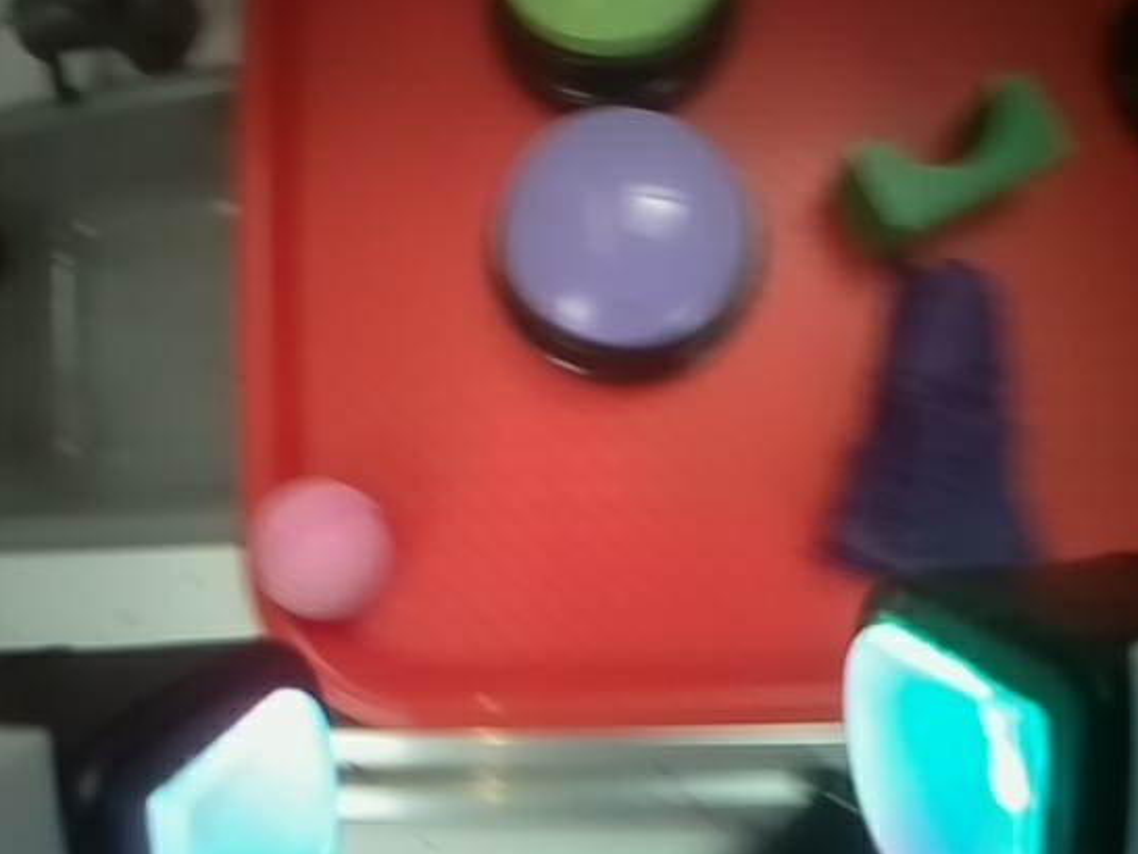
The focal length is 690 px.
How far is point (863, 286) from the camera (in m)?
0.227
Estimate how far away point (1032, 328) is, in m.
0.223
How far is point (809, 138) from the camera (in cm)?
23.2
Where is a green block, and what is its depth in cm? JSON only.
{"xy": [895, 196], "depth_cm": 19.9}
